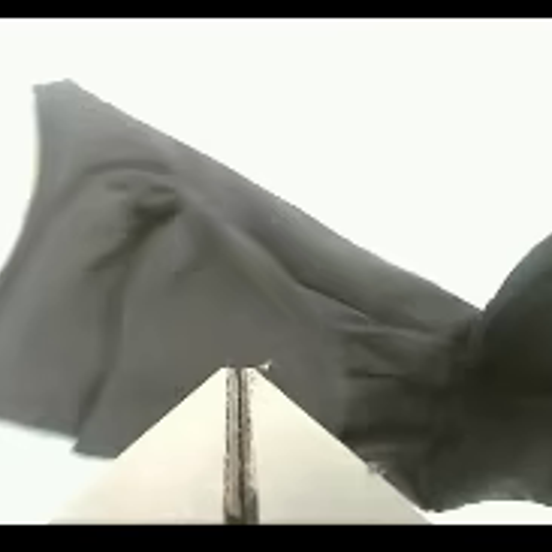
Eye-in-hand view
[INFO] estimated depth of point (375, 200): 501 mm
[INFO] 3D dist point (242, 37) to point (203, 92): 45 mm
[INFO] direct distance point (390, 209)–point (390, 251): 29 mm
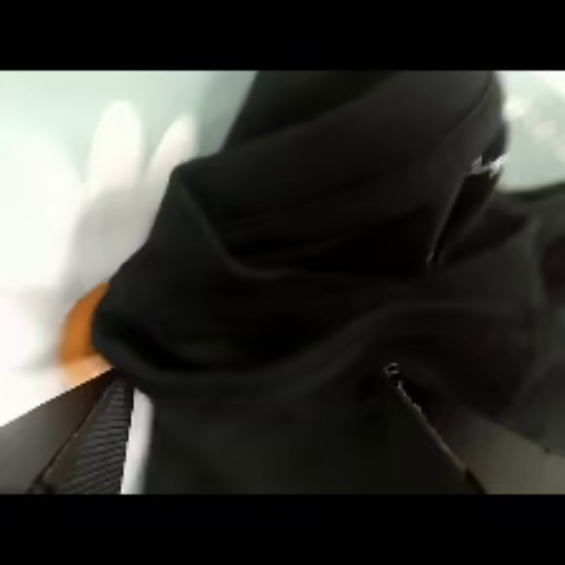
[INFO] estimated depth of point (89, 198): 152 mm
[INFO] 3D dist point (89, 198) to point (165, 92): 33 mm
[INFO] direct distance point (76, 220)–point (39, 92): 32 mm
